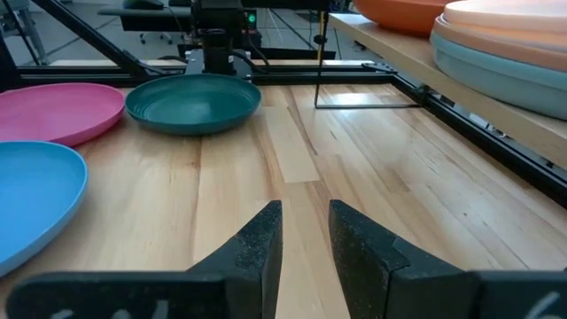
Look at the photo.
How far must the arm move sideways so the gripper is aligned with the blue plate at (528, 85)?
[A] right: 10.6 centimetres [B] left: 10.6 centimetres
[A]
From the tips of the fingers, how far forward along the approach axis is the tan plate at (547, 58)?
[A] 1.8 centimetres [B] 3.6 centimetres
[B]
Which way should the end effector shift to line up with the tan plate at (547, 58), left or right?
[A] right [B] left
[A]
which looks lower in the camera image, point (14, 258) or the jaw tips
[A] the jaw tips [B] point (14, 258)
[B]
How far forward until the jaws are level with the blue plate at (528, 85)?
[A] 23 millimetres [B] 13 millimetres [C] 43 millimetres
[C]
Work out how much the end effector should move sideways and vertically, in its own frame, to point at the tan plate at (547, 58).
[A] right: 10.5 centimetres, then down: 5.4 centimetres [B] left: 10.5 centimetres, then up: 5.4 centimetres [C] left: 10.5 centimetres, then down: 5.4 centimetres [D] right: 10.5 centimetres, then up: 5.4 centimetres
[D]
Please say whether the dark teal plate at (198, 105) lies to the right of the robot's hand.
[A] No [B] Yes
[A]
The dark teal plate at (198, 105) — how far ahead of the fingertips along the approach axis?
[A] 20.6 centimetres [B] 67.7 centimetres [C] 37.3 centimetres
[C]
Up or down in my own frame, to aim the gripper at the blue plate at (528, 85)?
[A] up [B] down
[A]
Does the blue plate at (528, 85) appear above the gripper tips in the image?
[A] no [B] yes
[B]
